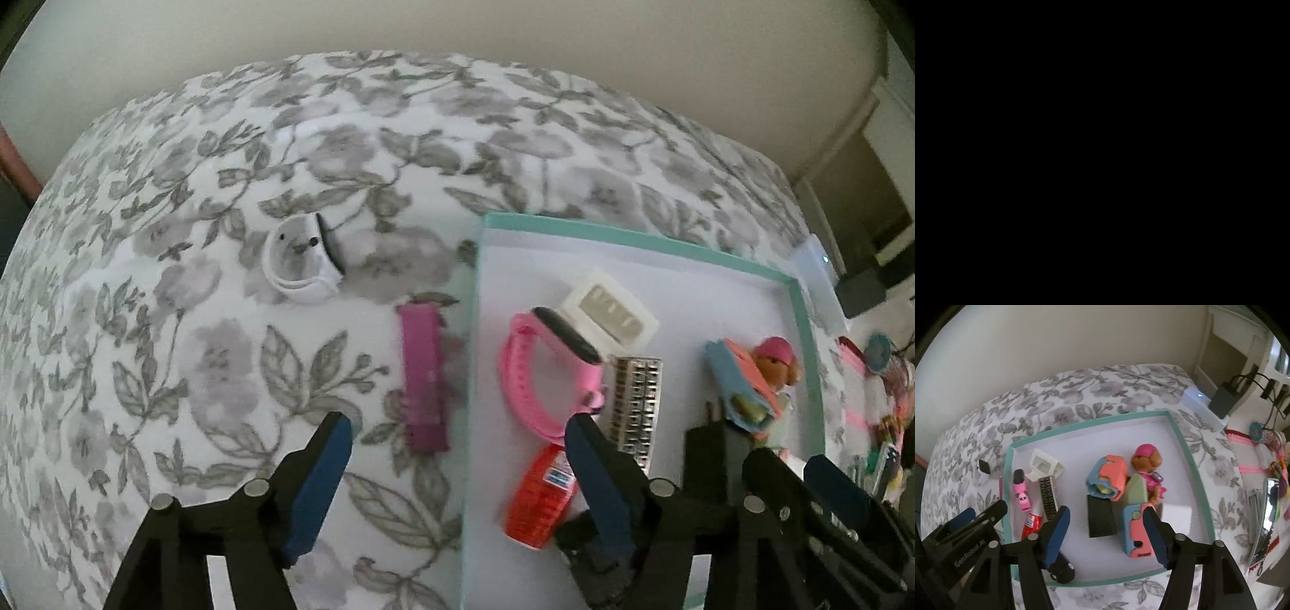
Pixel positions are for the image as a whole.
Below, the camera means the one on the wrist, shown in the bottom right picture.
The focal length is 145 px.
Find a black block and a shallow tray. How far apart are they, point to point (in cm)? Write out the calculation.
Black block: at (1101, 522), depth ≈ 14.9 cm
Shallow tray: at (1184, 446), depth ≈ 19.5 cm
Offset in the image plane ≈ 15.6 cm
Depth offset = 19.5 − 14.9 = 4.6 cm
Distance = √(offset in the image plane² + depth offset²) = √(15.6² + 4.6²) = 16.3 cm
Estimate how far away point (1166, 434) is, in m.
0.228
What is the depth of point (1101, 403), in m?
0.261
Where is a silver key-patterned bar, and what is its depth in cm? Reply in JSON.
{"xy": [1048, 498], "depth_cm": 17.4}
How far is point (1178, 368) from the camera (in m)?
0.317
